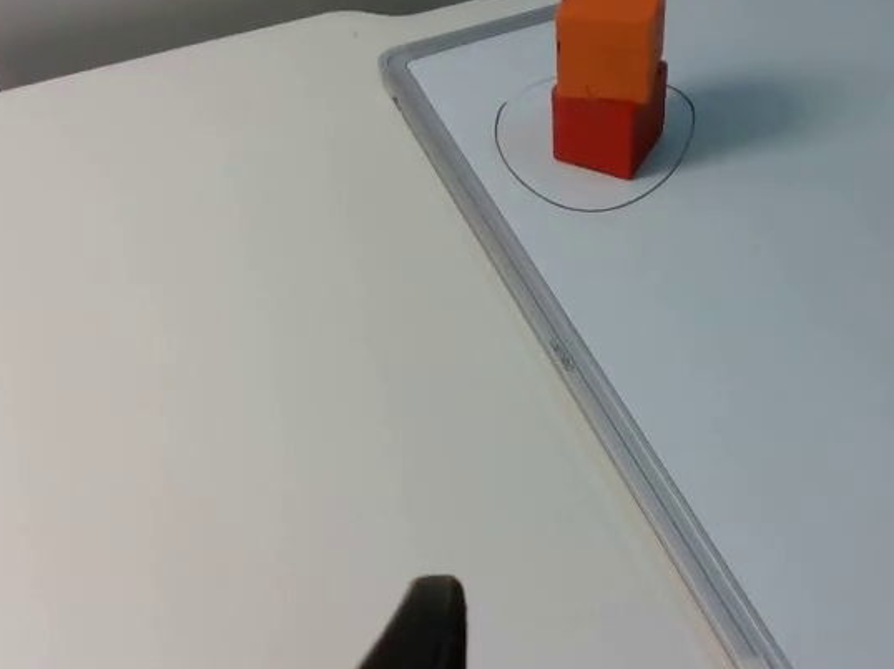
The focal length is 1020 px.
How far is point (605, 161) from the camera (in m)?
0.588
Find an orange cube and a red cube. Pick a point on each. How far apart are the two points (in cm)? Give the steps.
Orange cube: pixel (610, 14), depth ≈ 52.3 cm
Red cube: pixel (605, 136), depth ≈ 57.4 cm
Gap in the image plane ≈ 5.1 cm
Depth gap = 57.4 − 52.3 = 5.1 cm
Straight-line distance = √(gap in the image plane² + depth gap²) = √(5.1² + 5.1²) = 7.2 cm
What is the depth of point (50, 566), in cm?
44.8
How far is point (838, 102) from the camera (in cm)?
63.3
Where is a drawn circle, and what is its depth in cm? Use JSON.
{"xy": [577, 188], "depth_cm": 59.1}
